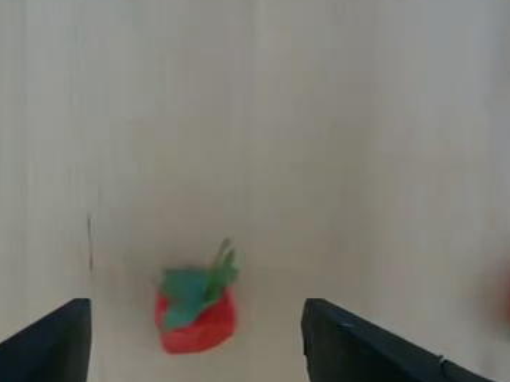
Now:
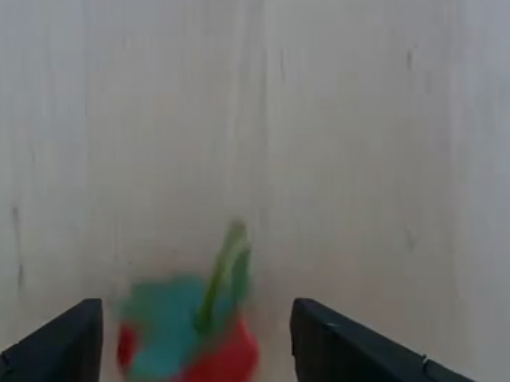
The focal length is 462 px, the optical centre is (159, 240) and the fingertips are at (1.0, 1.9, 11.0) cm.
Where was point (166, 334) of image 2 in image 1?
[184, 301]
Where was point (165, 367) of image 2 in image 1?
[183, 322]
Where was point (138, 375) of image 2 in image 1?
[167, 327]
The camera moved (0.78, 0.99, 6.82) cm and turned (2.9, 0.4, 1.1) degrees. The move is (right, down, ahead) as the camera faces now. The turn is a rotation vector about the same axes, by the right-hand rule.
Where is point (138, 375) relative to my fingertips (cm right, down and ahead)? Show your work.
In image 1: (167, 327)
Lens distortion: small
With the camera's turn undone = (167, 327) rotated by (-2.9, -0.4, -1.1) degrees = (166, 351)
Disparity in x = 166 − 138 = 28 px
Pixels from centre = 166 − 159 = 7 px
Depth = (focal length × move right − pixels from centre × move ahead) / disparity = (462 × 0.78 − 7 × 6.82) / 28 = (360.36 − 47.74) / 28 = 312.62 / 28 = 11.2 cm
Right of the camera = (x − centre x) × depth / focal length = (138 − 159) × 11.2 / 462 = -0.5 cm
Down from the camera = (y − centre y) × depth / focal length = (375 − 240) × 11.2 / 462 = 3.3 cm
Offset = (right, down, depth) − fingertips = (-0.5, 3.3, 11.2) − (1.0, 1.9, 11.0) = (-1.5, 1.4, 0.2) cm
Between the fingers? maybe
